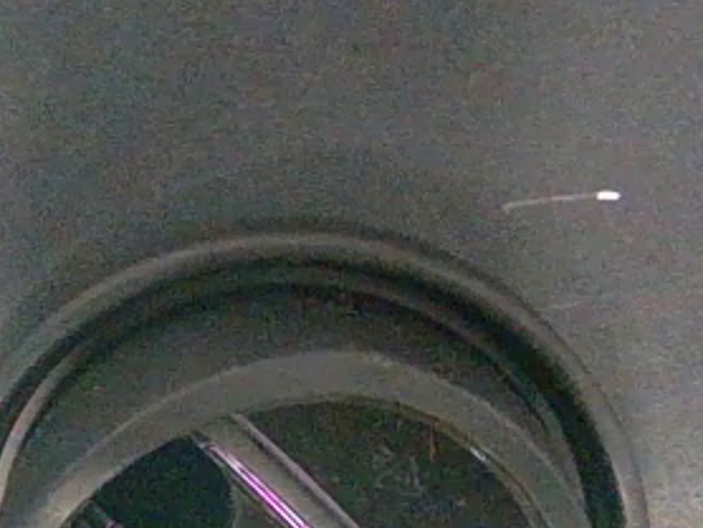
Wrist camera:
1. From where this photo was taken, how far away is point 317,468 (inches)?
roughly 4 in
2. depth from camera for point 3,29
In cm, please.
roughly 11 cm
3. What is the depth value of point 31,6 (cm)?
roughly 11 cm
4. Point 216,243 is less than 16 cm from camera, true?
yes
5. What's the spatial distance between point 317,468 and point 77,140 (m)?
roughly 0.05 m
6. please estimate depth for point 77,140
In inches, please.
roughly 5 in
